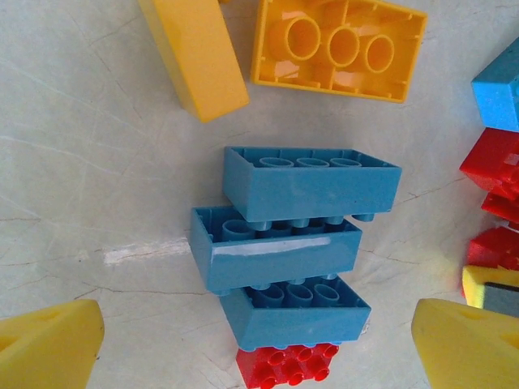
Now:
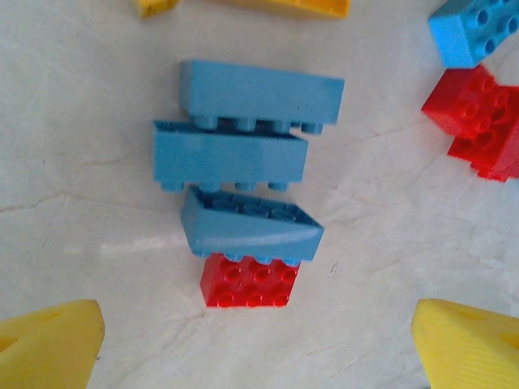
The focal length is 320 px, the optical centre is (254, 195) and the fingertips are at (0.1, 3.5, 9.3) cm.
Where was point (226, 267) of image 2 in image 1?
[270, 352]
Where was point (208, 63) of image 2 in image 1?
[266, 171]
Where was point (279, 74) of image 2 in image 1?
[338, 172]
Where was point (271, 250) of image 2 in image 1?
[318, 338]
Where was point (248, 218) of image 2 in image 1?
[298, 310]
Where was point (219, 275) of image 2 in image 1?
[262, 360]
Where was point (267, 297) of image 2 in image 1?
[308, 373]
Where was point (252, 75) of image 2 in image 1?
[311, 178]
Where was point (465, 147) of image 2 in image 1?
[501, 202]
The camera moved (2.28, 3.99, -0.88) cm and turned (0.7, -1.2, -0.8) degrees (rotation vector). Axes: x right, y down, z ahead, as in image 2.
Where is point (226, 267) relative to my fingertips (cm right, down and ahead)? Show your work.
In image 1: (270, 352)
Lens distortion: small
Corrected for the turn = (270, 352) rotated by (-0.7, 1.2, 0.8) degrees = (275, 357)
Shift in y = 357 - 267 = 90 px
Pixels from centre = 357 - 195 = 162 px
Depth = (focal length * move down - pixels from centre * move ahead) / shift = (320 * 3.99 - 162 * (-0.88)) / 90 = (1276.8 - (-142.56)) / 90 = 1419.36 / 90 = 15.8 cm
Right of the camera = (x - centre x) * depth / focal length = (226 - 254) * 15.8 / 320 = -1.4 cm
Down from the camera = (y - centre y) * depth / focal length = (267 - 195) * 15.8 / 320 = 3.6 cm
From the fingertips = (right, down, depth) - fingertips = (-1.4, 3.6, 15.8) - (0.1, 3.5, 9.3) = (-1.5, 0.1, 6.5) cm
Would closing now pinch that exact spot? no
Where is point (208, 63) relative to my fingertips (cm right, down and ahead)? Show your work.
In image 1: (266, 171)
Lens distortion: small
Corrected for the turn = (266, 171) rotated by (-0.7, 1.2, 0.8) degrees = (273, 175)
Shift in y = 175 - 63 = 112 px
Pixels from centre = 175 - 195 = -20 px
Depth = (focal length * move down - pixels from centre * move ahead) / shift = (320 * 3.99 - (-20) * (-0.88)) / 112 = (1276.8 - 17.6) / 112 = 1259.2 / 112 = 11.2 cm
Right of the camera = (x - centre x) * depth / focal length = (208 - 254) * 11.2 / 320 = -1.6 cm
Down from the camera = (y - centre y) * depth / focal length = (63 - 195) * 11.2 / 320 = -4.6 cm
From the fingertips = (right, down, depth) - fingertips = (-1.6, -4.6, 11.2) - (0.1, 3.5, 9.3) = (-1.7, -8.1, 1.9) cm
Would closing now pinch that exact spot? no
